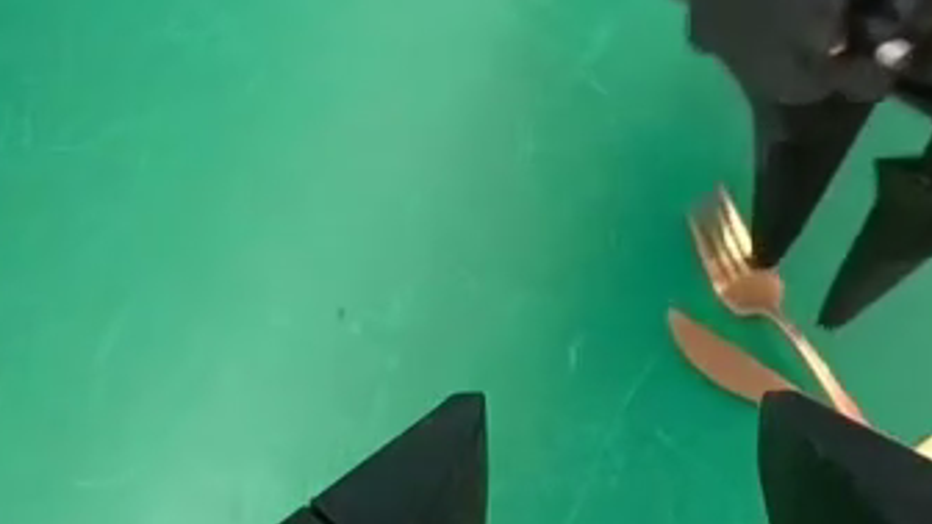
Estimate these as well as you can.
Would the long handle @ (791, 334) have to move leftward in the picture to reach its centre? yes
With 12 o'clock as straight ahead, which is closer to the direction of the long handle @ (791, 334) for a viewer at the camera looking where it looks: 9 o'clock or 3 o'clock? 3 o'clock
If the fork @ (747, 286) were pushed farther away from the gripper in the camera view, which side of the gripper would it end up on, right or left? right
